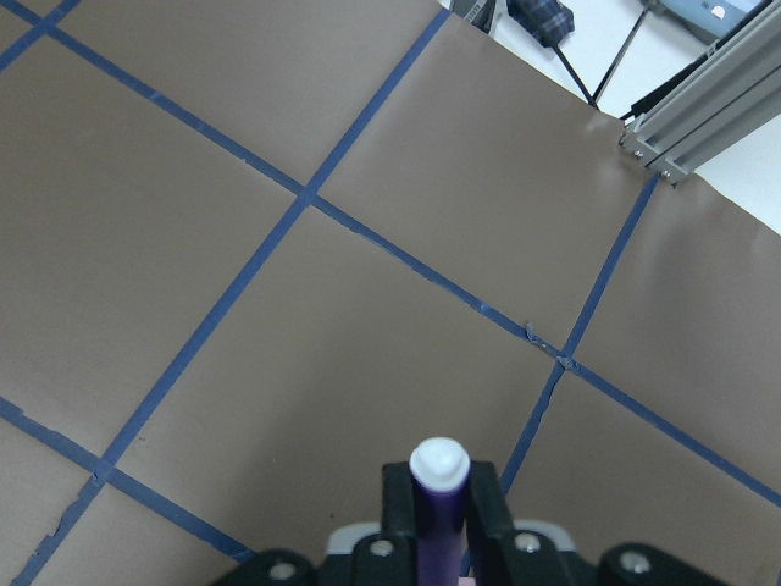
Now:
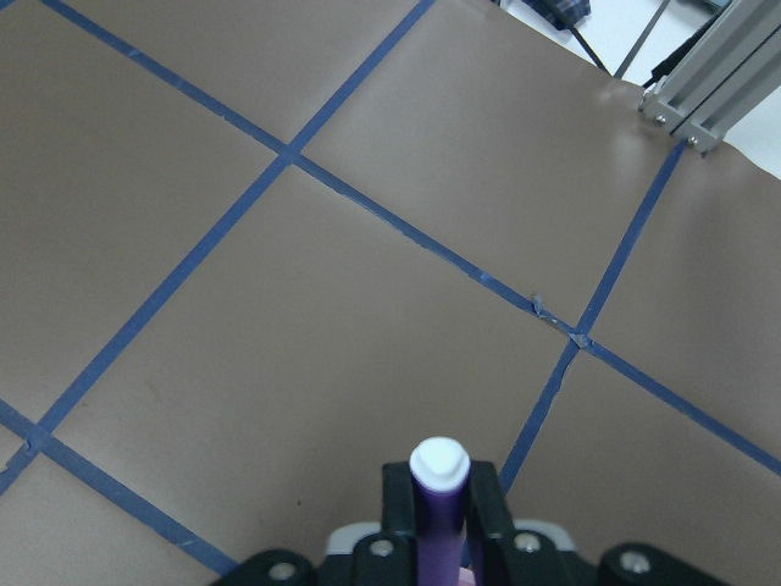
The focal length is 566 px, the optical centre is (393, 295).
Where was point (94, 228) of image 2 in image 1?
[134, 274]
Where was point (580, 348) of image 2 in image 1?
[565, 369]
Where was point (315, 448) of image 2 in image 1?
[343, 468]
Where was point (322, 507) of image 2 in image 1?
[351, 518]
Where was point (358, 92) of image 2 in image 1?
[366, 131]
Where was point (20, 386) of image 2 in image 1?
[81, 424]
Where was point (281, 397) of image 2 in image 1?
[311, 424]
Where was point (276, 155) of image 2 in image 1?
[295, 197]
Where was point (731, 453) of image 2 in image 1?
[689, 455]
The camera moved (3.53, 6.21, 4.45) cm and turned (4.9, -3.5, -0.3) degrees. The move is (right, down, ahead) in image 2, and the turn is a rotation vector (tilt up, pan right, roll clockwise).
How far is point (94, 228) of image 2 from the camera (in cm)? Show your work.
Match in image 1: (134, 274)
Lens distortion: small
With the camera's turn undone = (134, 274) rotated by (-4.9, 3.5, 0.3) degrees = (175, 321)
Parallax in y = 321 - 228 = 93 px
Pixels from centre = 321 - 295 = 26 px
Depth = (focal length * move down - pixels from centre * move ahead) / parallax = (566 * 6.21 - 26 * 4.45) / 93 = (3514.86 - 115.7) / 93 = 3399.16 / 93 = 36.6 cm
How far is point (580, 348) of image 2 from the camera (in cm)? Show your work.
Match in image 1: (565, 369)
Lens distortion: small
With the camera's turn undone = (565, 369) rotated by (-4.9, 3.5, 0.3) degrees = (606, 422)
Parallax in y = 422 - 348 = 74 px
Pixels from centre = 422 - 295 = 127 px
Depth = (focal length * move down - pixels from centre * move ahead) / parallax = (566 * 6.21 - 127 * 4.45) / 74 = (3514.86 - 565.15) / 74 = 2949.71 / 74 = 39.9 cm
